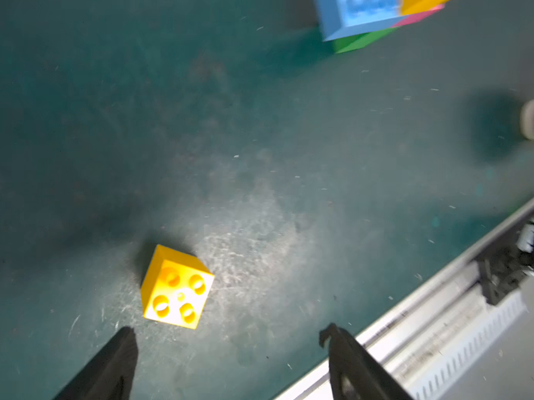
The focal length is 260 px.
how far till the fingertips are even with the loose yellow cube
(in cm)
4.5 centimetres

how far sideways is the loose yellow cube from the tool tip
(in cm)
Left: 3.0 centimetres

